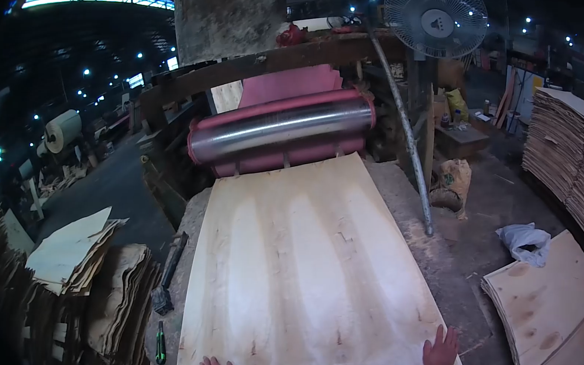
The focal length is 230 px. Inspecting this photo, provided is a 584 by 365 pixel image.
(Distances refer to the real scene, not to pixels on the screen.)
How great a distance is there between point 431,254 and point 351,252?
1.032ft

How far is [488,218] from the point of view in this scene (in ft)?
5.250

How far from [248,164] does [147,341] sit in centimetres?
120.0

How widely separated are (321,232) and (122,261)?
4.298 feet

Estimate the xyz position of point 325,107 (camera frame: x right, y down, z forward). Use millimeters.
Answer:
(194, -444, 1273)

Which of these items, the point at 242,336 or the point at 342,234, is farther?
the point at 342,234

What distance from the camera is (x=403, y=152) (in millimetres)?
1196

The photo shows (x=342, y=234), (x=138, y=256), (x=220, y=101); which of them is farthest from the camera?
(x=220, y=101)

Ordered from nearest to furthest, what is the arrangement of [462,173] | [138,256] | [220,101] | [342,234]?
[342,234] → [138,256] → [462,173] → [220,101]

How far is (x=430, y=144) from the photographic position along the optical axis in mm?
1145

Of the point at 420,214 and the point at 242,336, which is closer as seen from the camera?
the point at 242,336

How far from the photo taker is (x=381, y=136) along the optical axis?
4.999 ft

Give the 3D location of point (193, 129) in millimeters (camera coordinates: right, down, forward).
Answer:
(-628, -329, 1312)

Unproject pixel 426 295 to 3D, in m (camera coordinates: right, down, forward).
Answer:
(0.423, 0.373, 0.573)

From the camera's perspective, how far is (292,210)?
3.474 feet

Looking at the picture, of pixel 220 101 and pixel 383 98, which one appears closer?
pixel 383 98

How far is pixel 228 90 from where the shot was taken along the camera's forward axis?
468.8 centimetres

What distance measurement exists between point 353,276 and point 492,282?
4.003 ft

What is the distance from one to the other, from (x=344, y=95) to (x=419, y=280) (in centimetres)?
110.6

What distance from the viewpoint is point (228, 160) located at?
5.209 ft

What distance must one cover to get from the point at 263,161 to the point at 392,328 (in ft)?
3.915

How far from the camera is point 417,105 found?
40.99 inches

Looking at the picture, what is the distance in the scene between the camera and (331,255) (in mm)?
794
